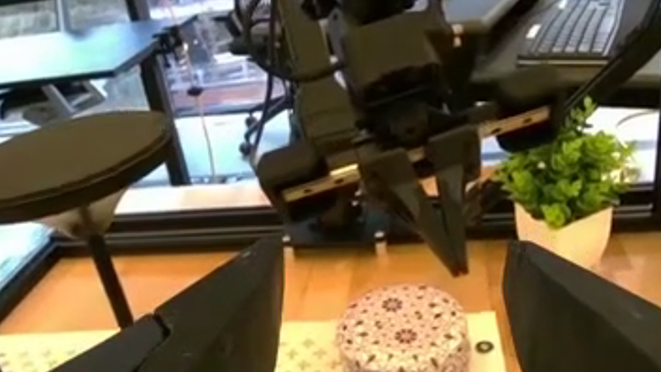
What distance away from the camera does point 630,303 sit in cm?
7.9

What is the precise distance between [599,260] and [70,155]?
0.57m

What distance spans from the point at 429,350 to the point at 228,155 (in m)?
2.65

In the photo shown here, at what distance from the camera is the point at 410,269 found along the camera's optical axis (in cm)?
65.6

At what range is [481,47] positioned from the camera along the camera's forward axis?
974mm

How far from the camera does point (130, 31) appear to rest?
8.181 feet

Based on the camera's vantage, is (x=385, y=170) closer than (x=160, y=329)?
No

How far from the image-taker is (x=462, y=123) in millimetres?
360

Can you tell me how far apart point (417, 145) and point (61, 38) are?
2.56m

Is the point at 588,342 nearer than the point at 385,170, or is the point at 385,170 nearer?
the point at 588,342

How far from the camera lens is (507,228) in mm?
664

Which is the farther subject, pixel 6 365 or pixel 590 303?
pixel 6 365

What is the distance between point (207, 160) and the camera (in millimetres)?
2815

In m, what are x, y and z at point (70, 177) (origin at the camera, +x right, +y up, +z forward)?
(-0.073, 0.003, 0.171)

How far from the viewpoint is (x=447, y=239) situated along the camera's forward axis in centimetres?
34.9

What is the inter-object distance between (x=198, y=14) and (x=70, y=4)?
33.63 inches

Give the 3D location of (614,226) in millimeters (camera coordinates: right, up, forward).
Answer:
(308, -43, 655)

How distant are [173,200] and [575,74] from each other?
24.00 inches

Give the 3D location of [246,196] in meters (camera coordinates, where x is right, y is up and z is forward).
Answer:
(-0.114, -0.013, 0.834)

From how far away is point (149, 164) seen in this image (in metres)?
0.19

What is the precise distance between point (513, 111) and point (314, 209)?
13.6 cm

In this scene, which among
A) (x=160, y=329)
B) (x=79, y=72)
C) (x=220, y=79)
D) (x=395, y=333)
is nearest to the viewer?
(x=160, y=329)

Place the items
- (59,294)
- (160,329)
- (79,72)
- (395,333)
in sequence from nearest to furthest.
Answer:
(160,329) → (395,333) → (59,294) → (79,72)
